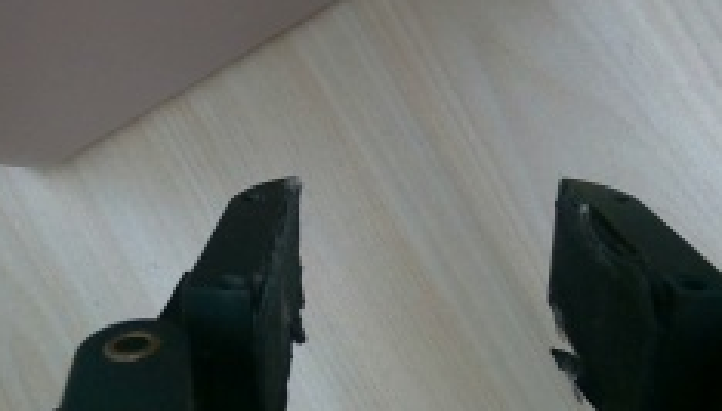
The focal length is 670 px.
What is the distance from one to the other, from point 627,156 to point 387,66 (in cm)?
8.1

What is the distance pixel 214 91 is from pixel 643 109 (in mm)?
136

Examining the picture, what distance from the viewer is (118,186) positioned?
0.215 m

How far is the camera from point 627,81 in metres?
0.209

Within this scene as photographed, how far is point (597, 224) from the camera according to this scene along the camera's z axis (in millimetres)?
90

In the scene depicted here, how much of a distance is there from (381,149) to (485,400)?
8.4 cm

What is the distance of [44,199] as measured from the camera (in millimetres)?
216

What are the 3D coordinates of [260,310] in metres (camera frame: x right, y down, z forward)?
(-0.011, 0.012, 0.075)

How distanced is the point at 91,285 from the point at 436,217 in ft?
0.364

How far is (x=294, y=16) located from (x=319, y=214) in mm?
62

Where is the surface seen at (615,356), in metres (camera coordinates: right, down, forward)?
(0.031, 0.018, 0.082)

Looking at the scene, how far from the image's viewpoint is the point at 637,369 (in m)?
0.076

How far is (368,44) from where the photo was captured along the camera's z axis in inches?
8.41

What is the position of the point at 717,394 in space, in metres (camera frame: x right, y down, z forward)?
(0.039, 0.021, 0.074)

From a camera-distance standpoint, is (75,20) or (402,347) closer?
(75,20)

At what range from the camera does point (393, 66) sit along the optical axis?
21.3 centimetres

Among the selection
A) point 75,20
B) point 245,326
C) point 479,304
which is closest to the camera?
point 245,326

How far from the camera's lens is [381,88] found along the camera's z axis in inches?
8.37

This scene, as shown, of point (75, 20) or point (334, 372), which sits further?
point (334, 372)

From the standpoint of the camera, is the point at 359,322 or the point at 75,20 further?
the point at 359,322

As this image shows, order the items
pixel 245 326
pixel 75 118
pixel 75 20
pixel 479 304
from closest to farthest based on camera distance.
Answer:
pixel 245 326 < pixel 75 20 < pixel 75 118 < pixel 479 304

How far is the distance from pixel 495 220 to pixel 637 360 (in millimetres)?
134

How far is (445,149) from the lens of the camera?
0.211 metres
